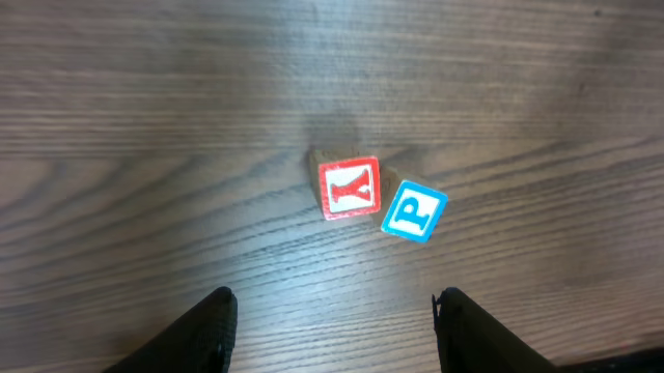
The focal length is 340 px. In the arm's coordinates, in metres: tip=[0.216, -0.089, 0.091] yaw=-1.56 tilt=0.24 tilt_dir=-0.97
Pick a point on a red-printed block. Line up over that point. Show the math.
Red-printed block: at (349, 177)
Spot straight below the gripper: (294, 189)
Error right in the picture ≈ 0.024 m
Error up in the picture ≈ 0.015 m
Picture right, in the arm's axes = (cos(yaw), sin(yaw)) = (cos(-1.56), sin(-1.56)) = (0.011, -1.000)
Picture up, in the arm's axes = (-sin(yaw), cos(yaw)) = (1.000, 0.011)
Move = error right × picture right + error up × picture up = 0.024 × (0.011, -1.000) + 0.015 × (1.000, 0.011) = (0.015, -0.024) m
New position = tip + move = (0.216, -0.089) + (0.015, -0.024) = (0.231, -0.113) m
Length of the move = √(0.015² + (-0.024)²) = 0.028 m
Already lined up (within 0.02 m)? 0.028 ≥ 0.02, so no
